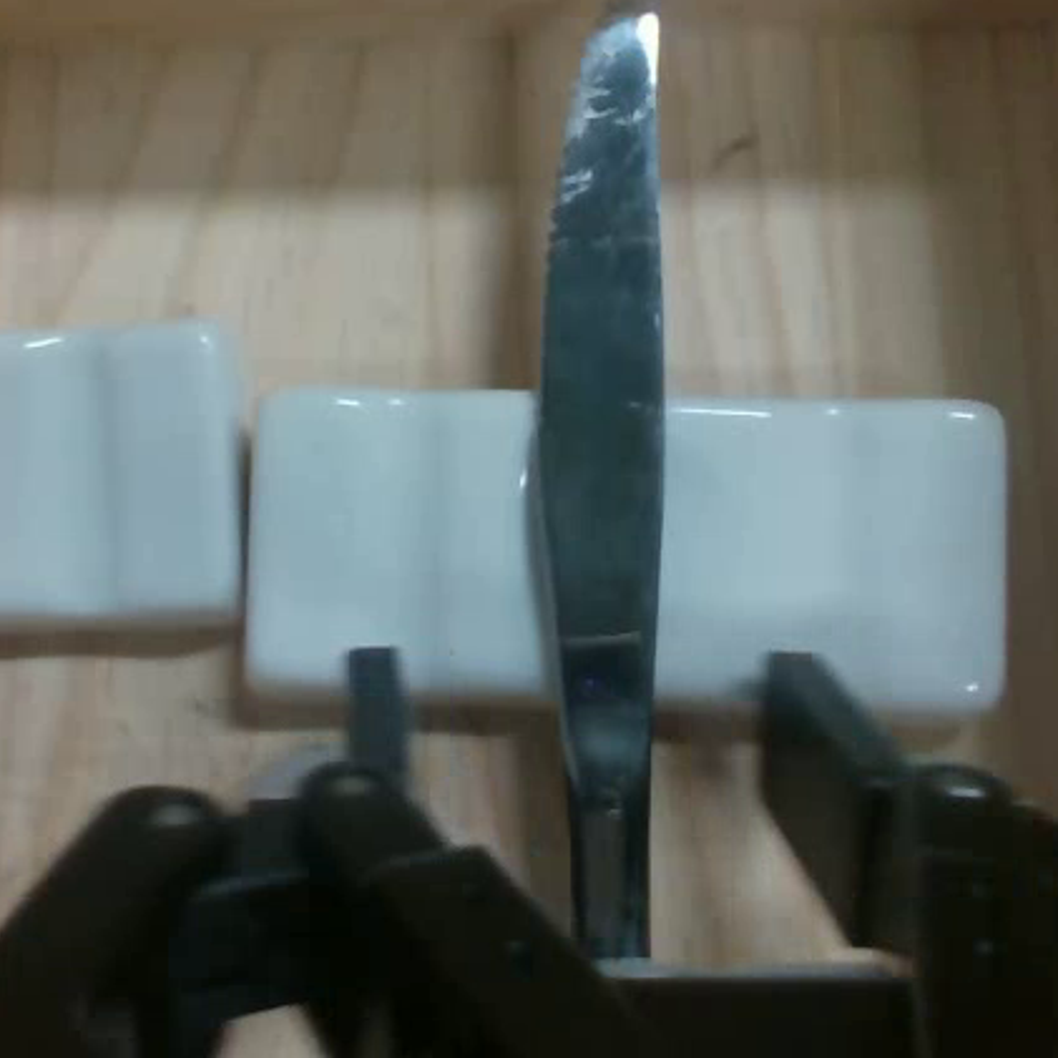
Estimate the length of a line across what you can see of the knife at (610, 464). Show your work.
True size: about 1.7 cm
Opposite edges: (539, 464), (662, 464)
Size in the image = 662 - 539 = 123 px
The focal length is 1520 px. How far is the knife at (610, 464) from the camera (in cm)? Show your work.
Distance from the camera = focal length * true size / size in the image = 1520 * 1.7 / 123 = 21.0 cm
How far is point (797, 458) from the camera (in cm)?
21.9
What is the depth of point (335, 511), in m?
0.22
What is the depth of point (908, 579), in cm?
21.6
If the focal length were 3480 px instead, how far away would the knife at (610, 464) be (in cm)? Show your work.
Distance from the camera = focal length * true size / size in the image = 3480 * 1.7 / 123 = 48.1 cm
